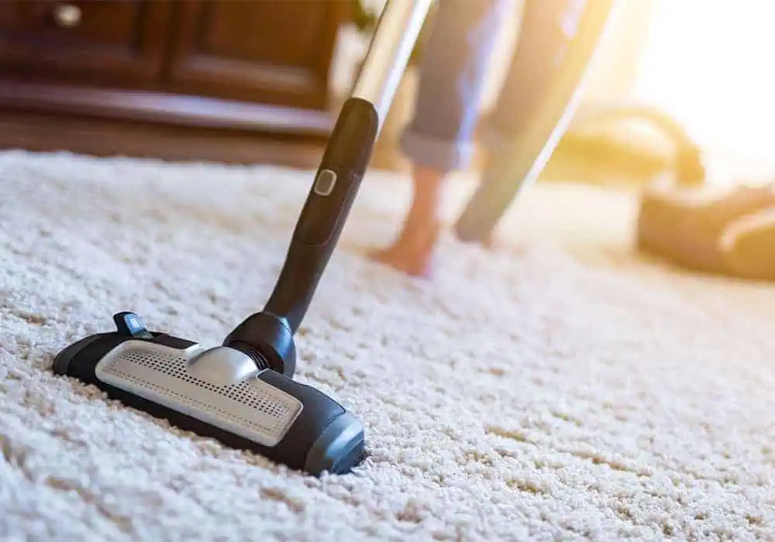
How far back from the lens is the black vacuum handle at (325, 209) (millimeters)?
1155 mm.

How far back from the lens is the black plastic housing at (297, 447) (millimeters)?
1025 mm.

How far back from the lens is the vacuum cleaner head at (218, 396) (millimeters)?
1050 mm.

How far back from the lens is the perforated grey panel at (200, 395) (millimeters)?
1053 mm.

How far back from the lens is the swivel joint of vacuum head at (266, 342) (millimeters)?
1109 mm.

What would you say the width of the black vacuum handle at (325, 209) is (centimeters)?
3.7 cm.

